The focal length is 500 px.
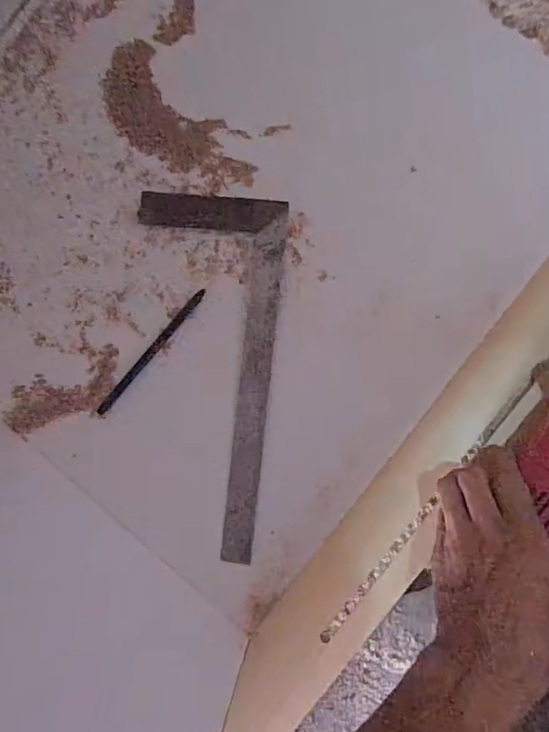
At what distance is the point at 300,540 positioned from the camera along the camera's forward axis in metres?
0.405

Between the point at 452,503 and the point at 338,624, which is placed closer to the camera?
the point at 452,503

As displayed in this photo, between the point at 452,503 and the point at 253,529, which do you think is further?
the point at 253,529

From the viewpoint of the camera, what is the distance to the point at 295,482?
41.0cm

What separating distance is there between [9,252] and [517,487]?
1.476 ft

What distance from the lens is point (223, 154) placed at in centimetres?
43.4

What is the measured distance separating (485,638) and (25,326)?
16.69 inches

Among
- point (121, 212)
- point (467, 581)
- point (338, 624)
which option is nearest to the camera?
point (467, 581)

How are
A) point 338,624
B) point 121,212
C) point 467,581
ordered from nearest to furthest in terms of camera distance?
point 467,581 < point 338,624 < point 121,212

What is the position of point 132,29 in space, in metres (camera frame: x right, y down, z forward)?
(-0.128, -0.303, 0.446)

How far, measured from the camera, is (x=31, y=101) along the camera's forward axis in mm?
457

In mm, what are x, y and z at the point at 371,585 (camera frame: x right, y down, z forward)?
(77, 174, 396)

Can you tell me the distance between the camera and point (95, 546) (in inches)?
16.38

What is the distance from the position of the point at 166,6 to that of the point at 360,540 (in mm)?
495

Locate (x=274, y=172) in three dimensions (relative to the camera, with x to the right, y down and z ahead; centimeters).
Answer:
(0.0, -16.5, 42.5)

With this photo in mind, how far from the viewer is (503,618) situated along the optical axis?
0.303 meters

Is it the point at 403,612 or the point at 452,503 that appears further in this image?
the point at 403,612

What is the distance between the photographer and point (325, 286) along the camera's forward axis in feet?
1.361

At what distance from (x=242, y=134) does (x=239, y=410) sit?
0.241 m

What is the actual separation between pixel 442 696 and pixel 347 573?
0.114m

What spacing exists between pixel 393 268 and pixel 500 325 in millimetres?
97

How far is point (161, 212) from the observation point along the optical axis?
43.1 cm

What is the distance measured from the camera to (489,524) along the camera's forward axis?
326mm
